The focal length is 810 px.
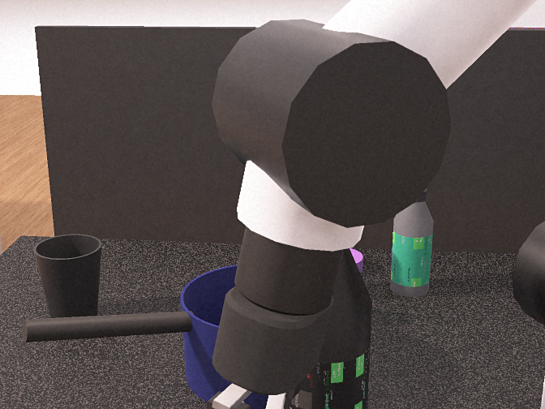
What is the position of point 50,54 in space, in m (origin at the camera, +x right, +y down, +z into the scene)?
(-0.380, -0.256, 1.372)

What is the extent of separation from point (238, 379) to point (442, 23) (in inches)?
9.56

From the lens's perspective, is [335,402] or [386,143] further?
[335,402]

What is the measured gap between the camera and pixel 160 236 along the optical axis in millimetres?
1465

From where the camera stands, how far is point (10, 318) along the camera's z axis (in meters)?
1.026

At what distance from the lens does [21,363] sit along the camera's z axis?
922 mm

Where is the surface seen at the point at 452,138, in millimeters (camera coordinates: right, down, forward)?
(301, -111, 1355)

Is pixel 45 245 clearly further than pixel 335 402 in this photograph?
Yes

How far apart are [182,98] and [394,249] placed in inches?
19.43

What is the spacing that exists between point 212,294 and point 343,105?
556mm

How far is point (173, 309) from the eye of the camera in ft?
3.448

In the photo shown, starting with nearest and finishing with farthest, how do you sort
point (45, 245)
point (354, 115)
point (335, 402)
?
point (354, 115)
point (335, 402)
point (45, 245)

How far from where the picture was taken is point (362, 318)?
634 millimetres

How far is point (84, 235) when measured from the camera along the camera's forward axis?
1.032 metres

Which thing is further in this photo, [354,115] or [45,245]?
[45,245]

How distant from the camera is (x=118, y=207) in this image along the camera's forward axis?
4.768 feet

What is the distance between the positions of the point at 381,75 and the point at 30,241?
0.969 meters

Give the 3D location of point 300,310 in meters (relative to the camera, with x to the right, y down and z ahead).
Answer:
(0.017, 0.064, 0.488)

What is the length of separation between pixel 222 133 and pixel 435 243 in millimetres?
973

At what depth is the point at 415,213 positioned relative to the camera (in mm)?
1057

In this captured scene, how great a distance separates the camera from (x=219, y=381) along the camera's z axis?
0.828 metres

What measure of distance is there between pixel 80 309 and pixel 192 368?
213 mm

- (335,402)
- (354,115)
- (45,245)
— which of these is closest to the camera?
(354,115)
